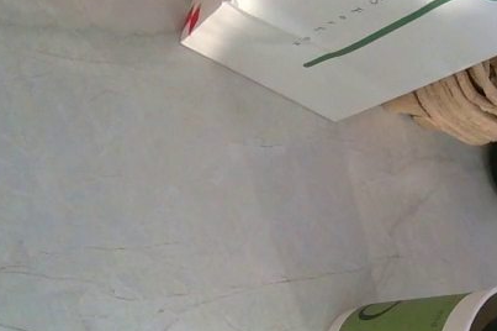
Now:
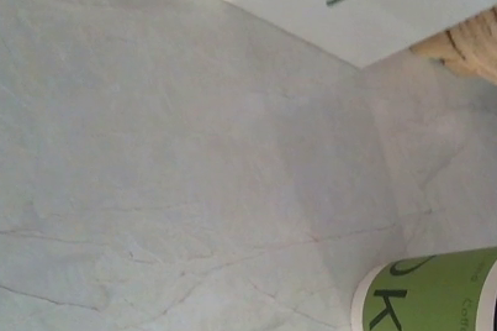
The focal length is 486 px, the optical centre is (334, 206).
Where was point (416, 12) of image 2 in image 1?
[384, 76]
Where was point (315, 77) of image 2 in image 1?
[292, 129]
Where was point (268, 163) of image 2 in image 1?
[245, 208]
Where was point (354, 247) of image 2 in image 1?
[325, 288]
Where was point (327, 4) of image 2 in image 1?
[304, 66]
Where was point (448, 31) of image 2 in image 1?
[414, 92]
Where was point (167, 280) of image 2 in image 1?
[145, 317]
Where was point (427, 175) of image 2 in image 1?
[395, 221]
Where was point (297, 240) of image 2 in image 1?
[271, 280]
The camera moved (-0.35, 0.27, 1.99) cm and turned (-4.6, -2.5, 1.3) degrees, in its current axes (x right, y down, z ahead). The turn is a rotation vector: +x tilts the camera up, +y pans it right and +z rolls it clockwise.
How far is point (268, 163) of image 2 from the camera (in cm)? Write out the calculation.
In image 1: (245, 208)
Lens distortion: small
With the camera's turn undone = (245, 208) rotated by (4.6, 2.5, -1.3) degrees = (266, 171)
Disparity in y = 171 − 163 = 8 px, too small to triangulate
Estimated depth ≈ 25.6 cm
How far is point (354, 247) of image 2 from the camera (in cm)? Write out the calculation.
In image 1: (325, 288)
Lens distortion: small
With the camera's turn undone = (325, 288) rotated by (4.6, 2.5, -1.3) degrees = (348, 248)
Disparity in x = 348 − 354 = -6 px, too small to triangulate
Estimated depth ≈ 28.6 cm
